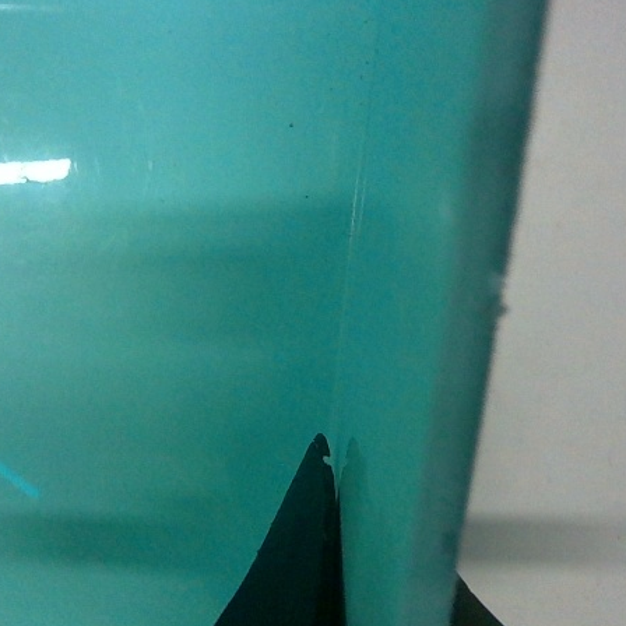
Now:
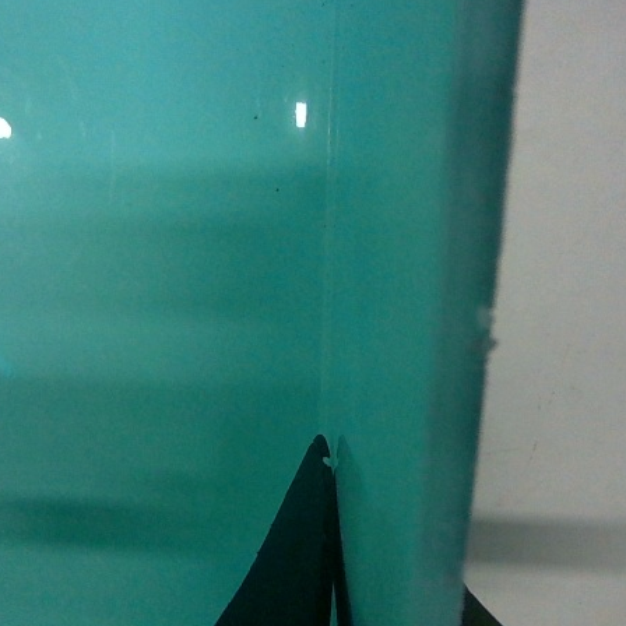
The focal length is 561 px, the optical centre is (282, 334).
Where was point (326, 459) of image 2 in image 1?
on the gripper
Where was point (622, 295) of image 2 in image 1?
[539, 321]
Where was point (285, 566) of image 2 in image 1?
on the gripper
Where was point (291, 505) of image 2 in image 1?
on the gripper
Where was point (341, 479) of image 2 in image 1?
on the gripper
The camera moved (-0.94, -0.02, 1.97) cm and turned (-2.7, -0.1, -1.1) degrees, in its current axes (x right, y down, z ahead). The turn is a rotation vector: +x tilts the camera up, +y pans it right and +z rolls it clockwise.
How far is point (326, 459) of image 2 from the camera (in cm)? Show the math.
Same point in image 1: it moves with the camera, so can't triangulate
Depth ≈ 9.5 cm
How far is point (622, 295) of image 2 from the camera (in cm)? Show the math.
Same point in image 1: (539, 321)
Lens distortion: small
With the camera's turn undone = (539, 321) rotated by (2.7, 0.1, 1.1) degrees = (541, 299)
Shift in x = 541 − 622 = -81 px
Pixels from centre = 541 − 282 = 259 px
Depth = (focal length × move right − pixels from centre × move ahead) / shift = (561 × (-0.94) − 259 × 1.97) / (-81) = (-527.34 − 510.23) / (-81) = -1037.57 / (-81) = 12.8 cm
